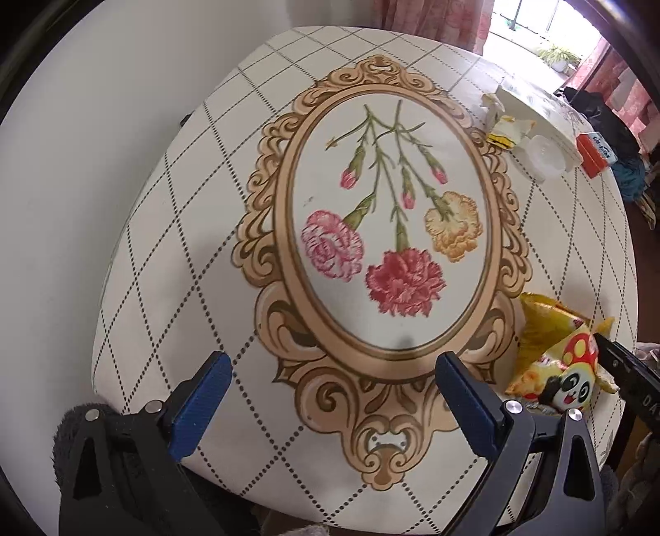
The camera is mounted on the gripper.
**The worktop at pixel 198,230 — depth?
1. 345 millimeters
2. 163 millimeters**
2. 163 millimeters

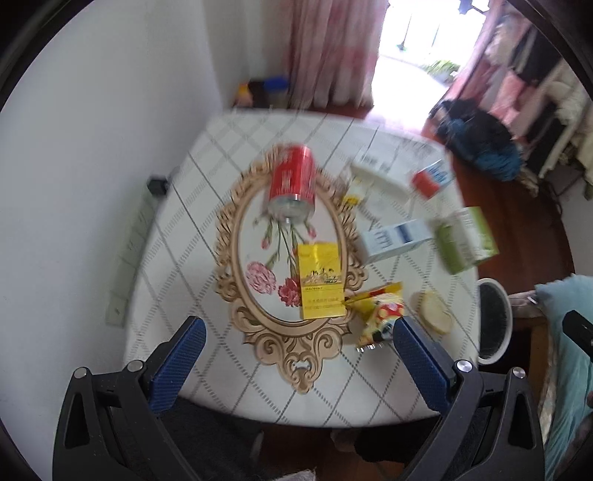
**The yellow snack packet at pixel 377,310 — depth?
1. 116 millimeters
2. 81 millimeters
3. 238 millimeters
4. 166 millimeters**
3. 238 millimeters

